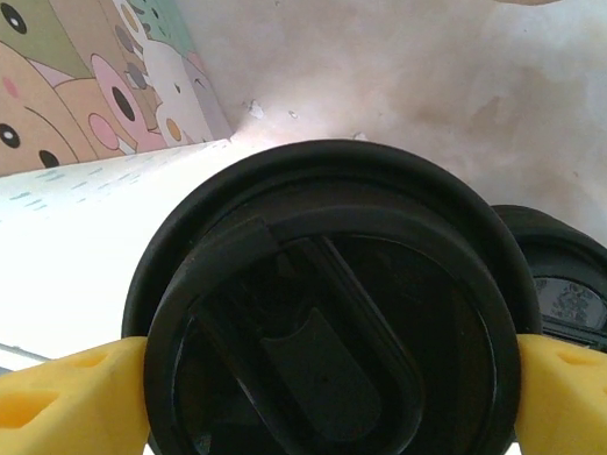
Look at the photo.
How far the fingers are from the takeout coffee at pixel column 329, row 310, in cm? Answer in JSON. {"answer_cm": 2.2}
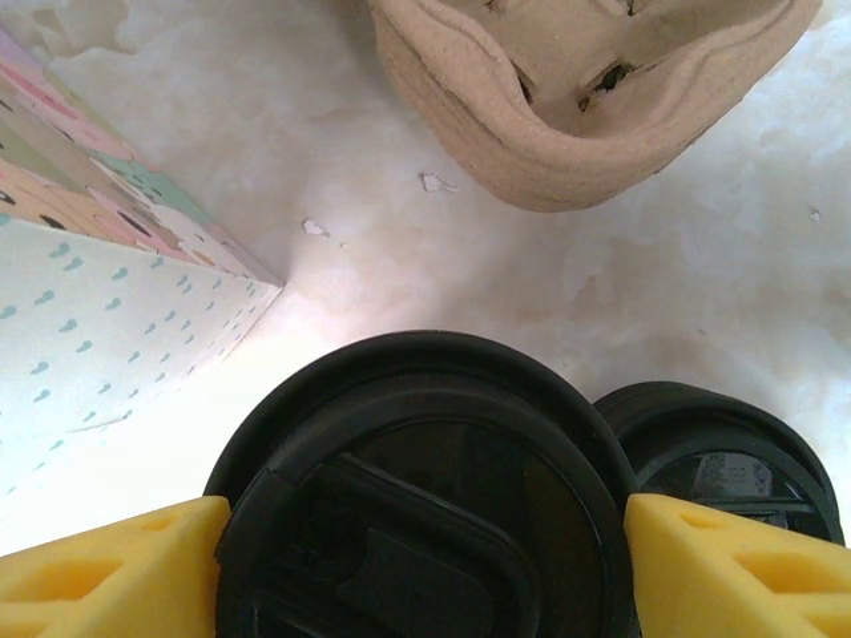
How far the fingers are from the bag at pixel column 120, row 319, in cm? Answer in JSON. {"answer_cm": 8.4}
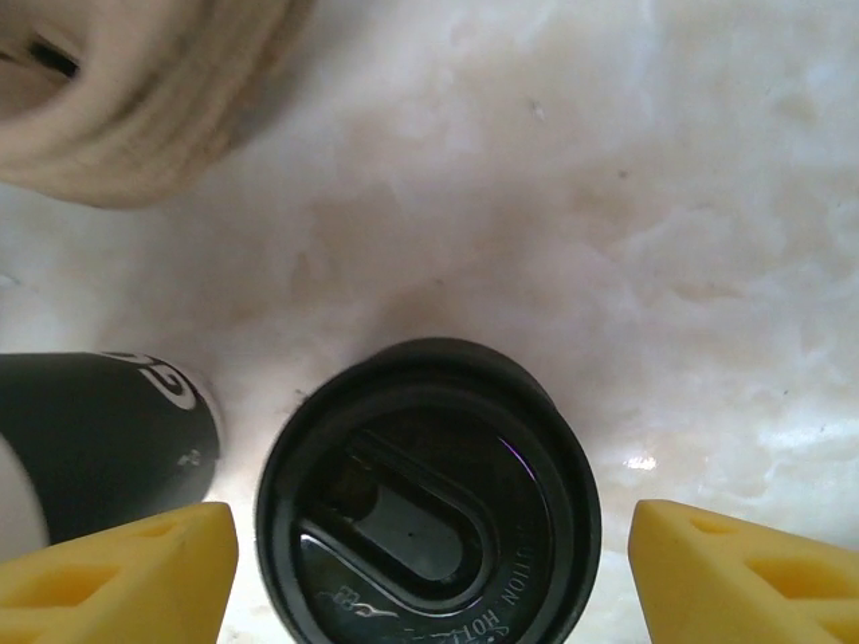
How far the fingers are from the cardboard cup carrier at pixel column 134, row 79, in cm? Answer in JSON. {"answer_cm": 10.1}
